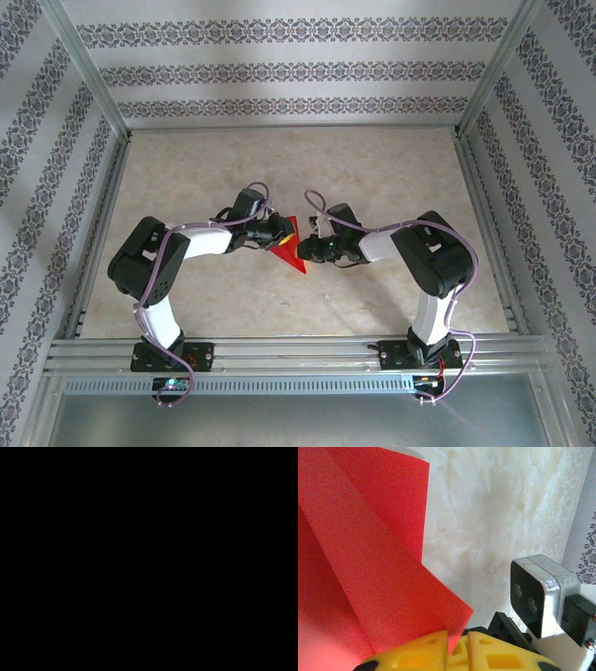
> Depth to the red sheet near (x=364, y=572), please. In centimetres, please. Digits only.
8.1
> What left-right shift would put the TCP in line with the red sheet near (x=364, y=572)? In centimetres, please.
3.9 to the left
